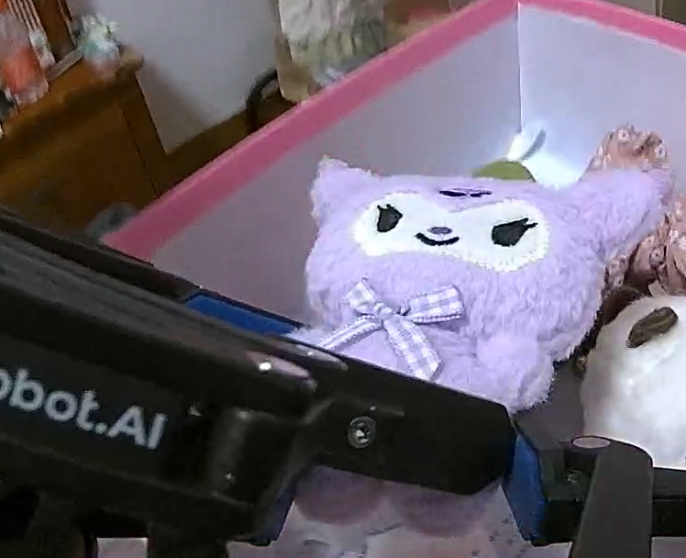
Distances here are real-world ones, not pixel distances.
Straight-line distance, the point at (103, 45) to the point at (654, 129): eighty-nine centimetres.
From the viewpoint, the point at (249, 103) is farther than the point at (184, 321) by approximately one hundred forty-five centimetres.
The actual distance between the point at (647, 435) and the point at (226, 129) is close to one hundred forty-seven centimetres.
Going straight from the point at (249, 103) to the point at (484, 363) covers one hundred forty-seven centimetres.
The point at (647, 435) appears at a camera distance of nineteen centimetres.
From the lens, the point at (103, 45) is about ninety-six centimetres away.
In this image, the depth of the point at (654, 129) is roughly thirty centimetres.
